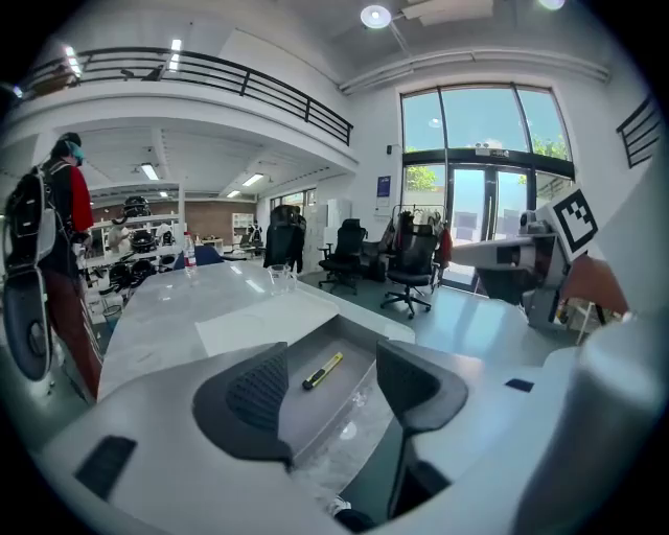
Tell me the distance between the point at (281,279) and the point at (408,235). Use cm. Roughly 213.7 centimetres in a straight line.
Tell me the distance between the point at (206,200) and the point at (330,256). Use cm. Roughly 444.1 centimetres in a straight line.
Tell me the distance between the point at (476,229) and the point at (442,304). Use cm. Roughly 165.4 centimetres in a straight line.
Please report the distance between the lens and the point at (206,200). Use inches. About 152.4 inches.
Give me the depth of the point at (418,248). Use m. The point at (418,248) sits about 2.051 metres away.
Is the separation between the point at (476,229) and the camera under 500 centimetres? yes
